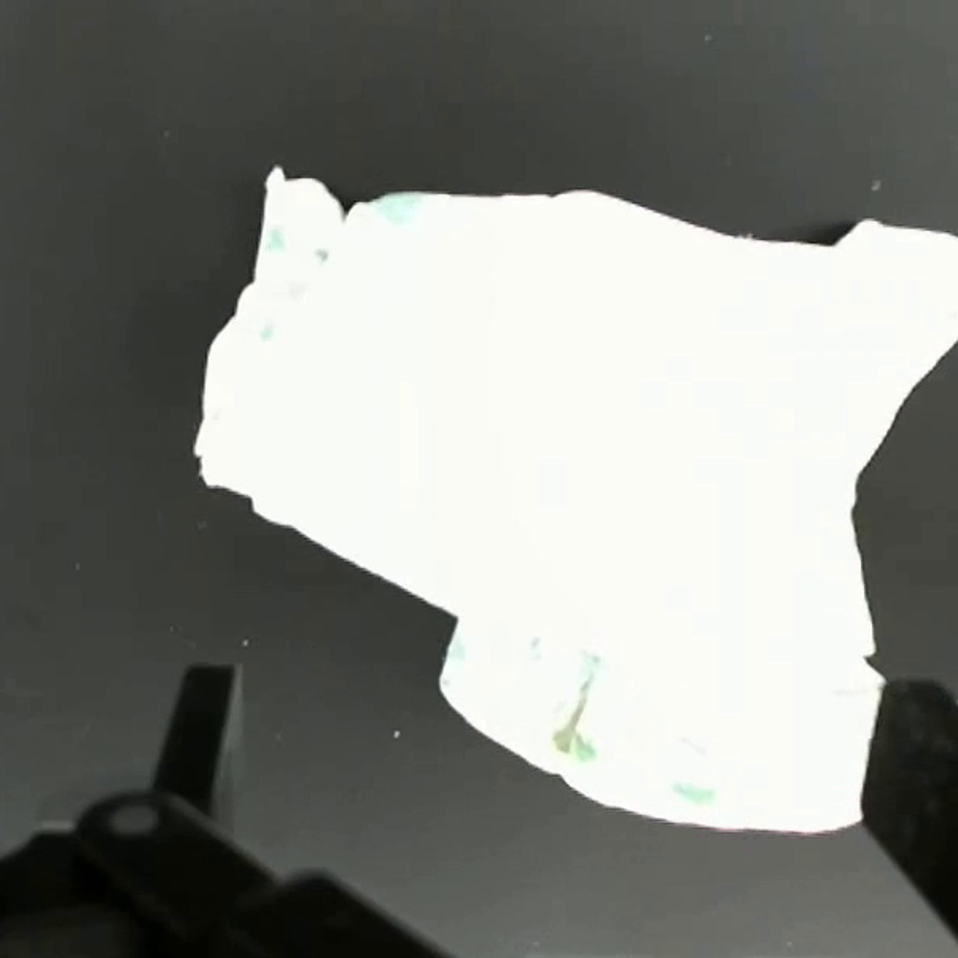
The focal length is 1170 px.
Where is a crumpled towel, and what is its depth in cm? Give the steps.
Pixel: (621, 428)
Edge pixels: (206, 378), (855, 539)
Size in the image = sqrt((855 - 206)^2 + (539 - 378)^2) = 669 px
True size: about 17.4 cm
Depth = focal length * true size / size in the image = 1170 * 17.4 / 669 = 30.4 cm
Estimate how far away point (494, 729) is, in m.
0.343
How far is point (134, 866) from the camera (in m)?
0.108
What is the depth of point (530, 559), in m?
0.314
